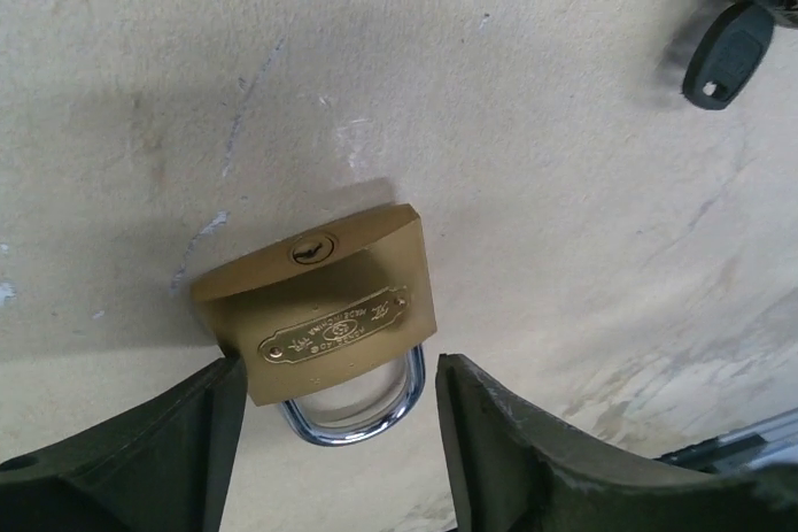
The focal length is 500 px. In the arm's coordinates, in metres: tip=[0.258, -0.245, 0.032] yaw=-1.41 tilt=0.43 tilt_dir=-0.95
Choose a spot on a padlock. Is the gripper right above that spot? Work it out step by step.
Padlock: pixel (322, 310)
Where the gripper would land: (339, 357)
Gap right in the image ≈ -0.004 m
Gap up in the image ≈ 0.018 m
Image right, in the arm's axes = (cos(yaw), sin(yaw)) = (cos(-1.41), sin(-1.41)) = (0.160, -0.987)
Image up, in the arm's axes = (-sin(yaw), cos(yaw)) = (0.987, 0.160)
Move = gap right × image right + gap up × image up = -0.004 × (0.160, -0.987) + 0.018 × (0.987, 0.160) = (0.017, 0.007) m
New position = tip + move = (0.258, -0.245) + (0.017, 0.007) = (0.275, -0.238) m
Distance to move = √(0.017² + 0.007²) = 0.018 m
Lined up (within 0.02 m)? 0.018 < 0.02, so yes
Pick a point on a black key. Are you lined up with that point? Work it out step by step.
Black key: pixel (730, 63)
Where the gripper would land: (339, 357)
Gap right in the image ≈ 0.123 m
Gap up in the image ≈ 0.074 m
Image right, in the arm's axes = (cos(yaw), sin(yaw)) = (cos(-1.41), sin(-1.41)) = (0.160, -0.987)
Image up, in the arm's axes = (-sin(yaw), cos(yaw)) = (0.987, 0.160)
Move = gap right × image right + gap up × image up = 0.123 × (0.160, -0.987) + 0.074 × (0.987, 0.160) = (0.093, -0.110) m
New position = tip + move = (0.258, -0.245) + (0.093, -0.110) = (0.351, -0.355) m
Distance to move = √(0.093² + (-0.110)²) = 0.144 m
Lined up (within 0.02 m)? 0.144 ≥ 0.02, so no
